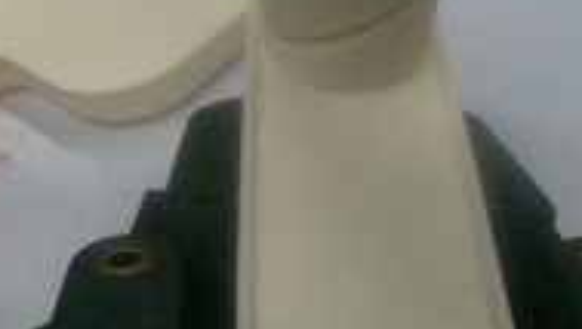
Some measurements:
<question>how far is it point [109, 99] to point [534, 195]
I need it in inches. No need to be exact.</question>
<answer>7</answer>
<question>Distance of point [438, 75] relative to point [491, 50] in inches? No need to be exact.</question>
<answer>6</answer>
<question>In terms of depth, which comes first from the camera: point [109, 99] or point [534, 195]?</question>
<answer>point [534, 195]</answer>
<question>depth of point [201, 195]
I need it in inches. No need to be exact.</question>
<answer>3</answer>
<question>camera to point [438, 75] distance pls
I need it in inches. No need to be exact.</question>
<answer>4</answer>
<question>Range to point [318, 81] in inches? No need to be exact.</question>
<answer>4</answer>
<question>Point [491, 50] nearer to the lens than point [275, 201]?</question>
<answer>Nope</answer>
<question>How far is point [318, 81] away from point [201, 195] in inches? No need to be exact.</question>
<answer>1</answer>
